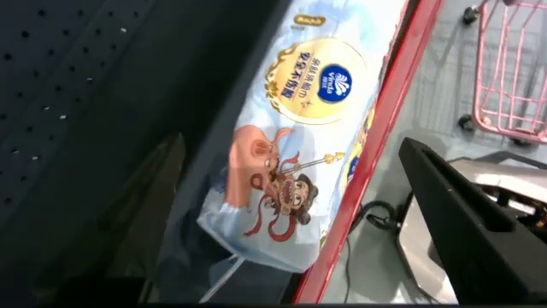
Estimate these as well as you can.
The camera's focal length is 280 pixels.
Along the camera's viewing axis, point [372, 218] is 39.0 in out.
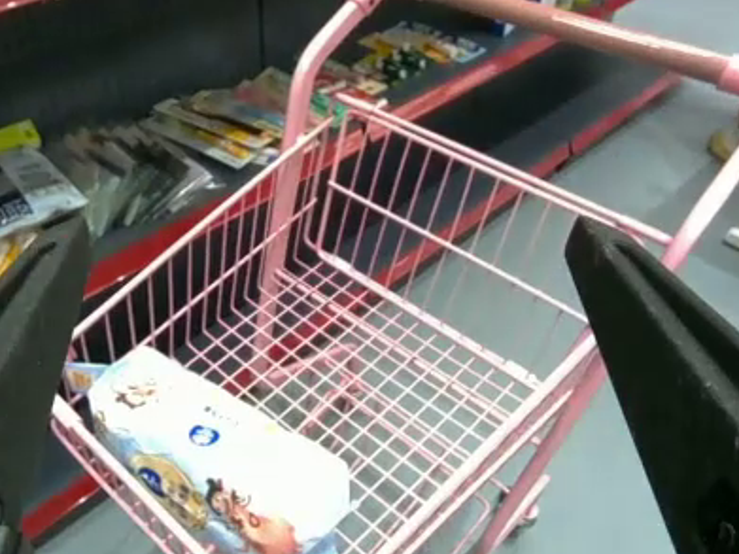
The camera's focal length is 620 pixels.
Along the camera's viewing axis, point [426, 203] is 63.3 in out.
